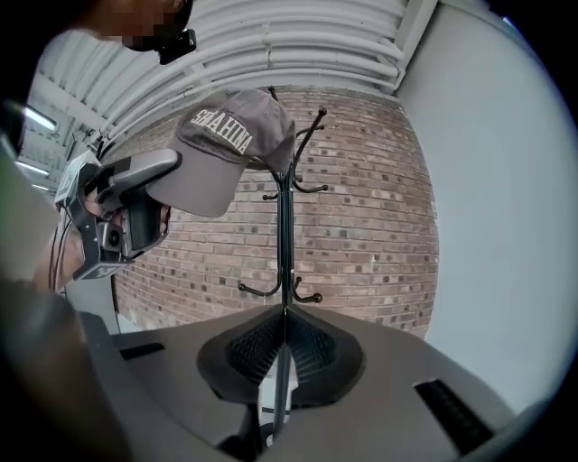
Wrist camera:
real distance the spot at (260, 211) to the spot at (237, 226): 148 mm
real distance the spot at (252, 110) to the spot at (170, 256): 980 mm
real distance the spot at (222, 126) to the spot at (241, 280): 686 mm
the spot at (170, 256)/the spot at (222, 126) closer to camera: The spot at (222, 126)
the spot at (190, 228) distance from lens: 729 mm
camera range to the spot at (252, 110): 131 mm
